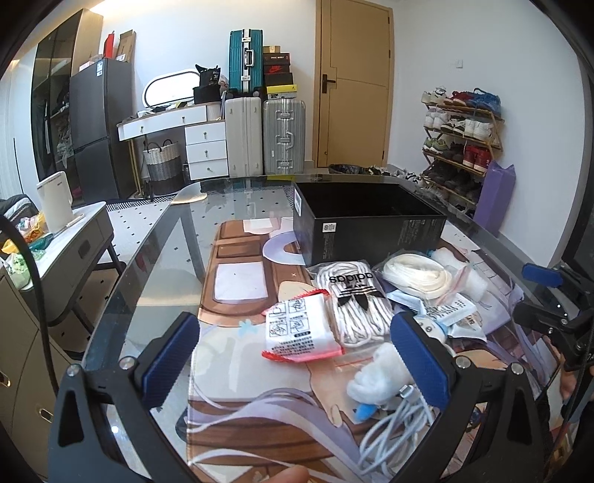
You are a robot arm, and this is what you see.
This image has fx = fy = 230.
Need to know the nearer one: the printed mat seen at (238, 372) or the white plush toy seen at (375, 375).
The white plush toy
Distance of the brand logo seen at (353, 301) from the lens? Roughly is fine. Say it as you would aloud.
Twenty centimetres
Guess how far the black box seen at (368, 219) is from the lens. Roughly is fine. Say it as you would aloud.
Twenty-two centimetres
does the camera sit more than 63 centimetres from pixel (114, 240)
Yes
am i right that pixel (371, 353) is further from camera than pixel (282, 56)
No
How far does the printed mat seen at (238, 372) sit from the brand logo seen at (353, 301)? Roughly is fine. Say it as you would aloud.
Twelve centimetres
